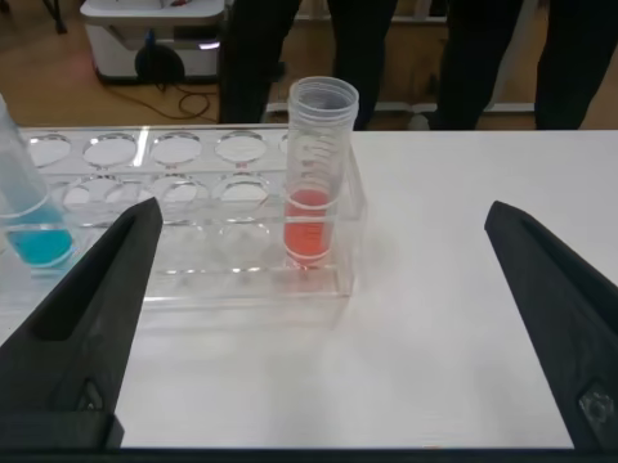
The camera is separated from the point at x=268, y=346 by 0.7 feet.
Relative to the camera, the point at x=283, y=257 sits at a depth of 0.9 feet.
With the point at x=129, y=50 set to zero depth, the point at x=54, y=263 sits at -4.8 feet.
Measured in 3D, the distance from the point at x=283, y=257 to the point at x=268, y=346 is 0.2 feet.
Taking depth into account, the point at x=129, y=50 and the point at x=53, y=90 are 1.2 feet apart.
